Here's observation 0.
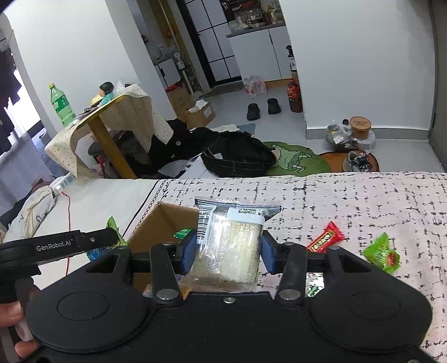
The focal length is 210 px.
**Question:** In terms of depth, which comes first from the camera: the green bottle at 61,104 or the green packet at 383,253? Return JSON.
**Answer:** {"answer": "green packet"}

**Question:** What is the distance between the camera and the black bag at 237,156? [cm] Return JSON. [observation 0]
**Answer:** {"answer_cm": 110.5}

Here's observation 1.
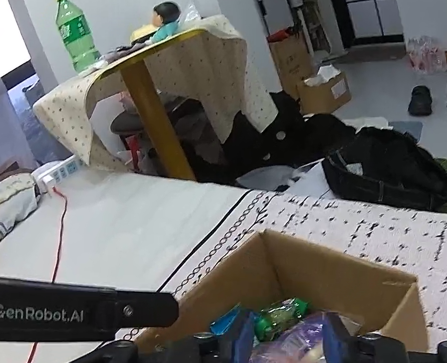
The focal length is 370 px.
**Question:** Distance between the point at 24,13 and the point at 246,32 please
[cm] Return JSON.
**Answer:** {"answer_cm": 106.4}

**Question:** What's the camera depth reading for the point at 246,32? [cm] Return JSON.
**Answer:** {"answer_cm": 169.1}

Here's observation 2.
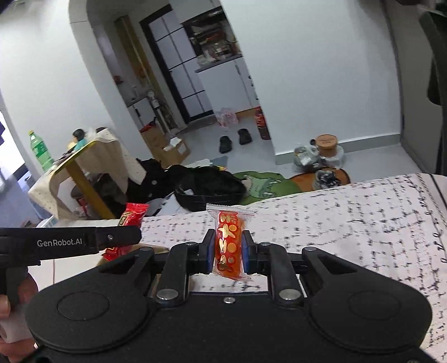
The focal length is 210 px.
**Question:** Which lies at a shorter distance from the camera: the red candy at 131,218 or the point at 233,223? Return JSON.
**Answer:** {"answer": "point at 233,223"}

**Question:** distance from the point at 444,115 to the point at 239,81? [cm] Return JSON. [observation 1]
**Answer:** {"answer_cm": 106.6}

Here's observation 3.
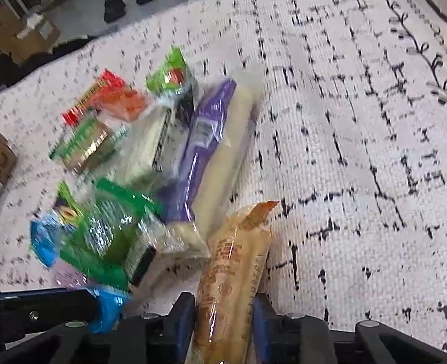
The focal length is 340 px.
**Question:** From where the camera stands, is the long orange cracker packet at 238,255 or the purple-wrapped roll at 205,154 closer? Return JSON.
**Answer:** {"answer": "long orange cracker packet"}

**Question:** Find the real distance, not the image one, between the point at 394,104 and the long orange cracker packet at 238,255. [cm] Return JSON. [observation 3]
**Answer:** {"answer_cm": 15.5}

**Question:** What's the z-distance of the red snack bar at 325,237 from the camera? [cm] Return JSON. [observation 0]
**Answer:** {"answer_cm": 28.5}

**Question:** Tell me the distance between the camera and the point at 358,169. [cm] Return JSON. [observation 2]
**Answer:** {"answer_cm": 108.1}

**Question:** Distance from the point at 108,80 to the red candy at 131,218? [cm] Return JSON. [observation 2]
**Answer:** {"answer_cm": 183.7}

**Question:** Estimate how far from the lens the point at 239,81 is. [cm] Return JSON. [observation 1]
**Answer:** {"answer_cm": 103.1}

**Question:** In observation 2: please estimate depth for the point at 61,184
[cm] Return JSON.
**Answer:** {"answer_cm": 136.5}

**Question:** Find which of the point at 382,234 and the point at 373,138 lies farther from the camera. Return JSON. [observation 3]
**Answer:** {"answer": "point at 373,138"}

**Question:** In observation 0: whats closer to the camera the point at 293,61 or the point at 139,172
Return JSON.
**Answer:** {"answer": "point at 293,61"}

